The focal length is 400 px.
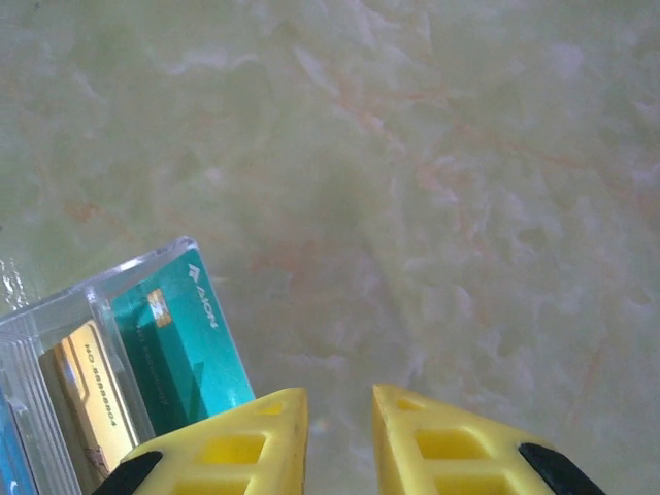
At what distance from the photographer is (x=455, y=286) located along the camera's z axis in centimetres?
18.1

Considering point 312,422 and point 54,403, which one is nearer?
point 54,403

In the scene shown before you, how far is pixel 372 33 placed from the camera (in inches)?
7.64

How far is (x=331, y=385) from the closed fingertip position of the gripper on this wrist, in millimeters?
82

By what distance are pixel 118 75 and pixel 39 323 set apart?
0.391 feet

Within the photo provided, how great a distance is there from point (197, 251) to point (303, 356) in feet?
0.27

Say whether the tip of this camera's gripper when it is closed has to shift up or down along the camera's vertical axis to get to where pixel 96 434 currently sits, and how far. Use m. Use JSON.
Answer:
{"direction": "down", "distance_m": 0.021}

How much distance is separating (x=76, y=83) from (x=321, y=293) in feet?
0.48

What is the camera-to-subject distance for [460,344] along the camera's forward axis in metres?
0.18

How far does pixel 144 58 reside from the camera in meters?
0.18

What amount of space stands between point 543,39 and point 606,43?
3.4 centimetres

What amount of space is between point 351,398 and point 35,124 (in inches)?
7.25

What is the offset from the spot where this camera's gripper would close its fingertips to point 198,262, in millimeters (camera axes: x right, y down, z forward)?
(-38, -33, 16)

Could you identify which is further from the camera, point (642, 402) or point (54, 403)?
point (642, 402)

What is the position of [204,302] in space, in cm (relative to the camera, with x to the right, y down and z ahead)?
(-3.5, 1.5, 10.9)

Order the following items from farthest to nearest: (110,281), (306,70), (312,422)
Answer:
(306,70) → (312,422) → (110,281)

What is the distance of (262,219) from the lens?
7.03 inches

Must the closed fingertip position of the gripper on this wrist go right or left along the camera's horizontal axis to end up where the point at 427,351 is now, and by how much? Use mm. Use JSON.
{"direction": "right", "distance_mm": 40}

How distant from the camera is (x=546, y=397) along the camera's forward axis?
7.00 inches

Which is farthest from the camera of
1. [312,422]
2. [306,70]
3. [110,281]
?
[306,70]

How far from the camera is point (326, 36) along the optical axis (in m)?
0.19

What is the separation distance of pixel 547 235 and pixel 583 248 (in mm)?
19

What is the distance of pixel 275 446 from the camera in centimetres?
6.5

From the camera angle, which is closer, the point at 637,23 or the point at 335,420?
the point at 335,420

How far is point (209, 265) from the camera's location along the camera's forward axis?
174mm

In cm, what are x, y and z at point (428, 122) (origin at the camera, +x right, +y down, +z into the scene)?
(4.5, -6.0, 19.0)

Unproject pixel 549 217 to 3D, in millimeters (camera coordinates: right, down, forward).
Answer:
(102, -15, 189)
